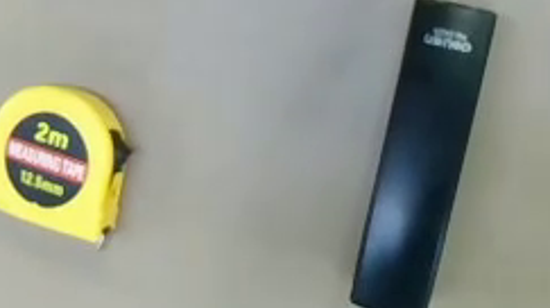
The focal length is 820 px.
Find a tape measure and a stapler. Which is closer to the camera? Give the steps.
Tape measure: pixel (50, 161), depth ~ 31.4 cm
Stapler: pixel (426, 155), depth ~ 28.1 cm
Comparison: 28.1 < 31.4
Answer: stapler
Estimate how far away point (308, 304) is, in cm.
33.4
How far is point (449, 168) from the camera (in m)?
0.28
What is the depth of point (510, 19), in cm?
31.8
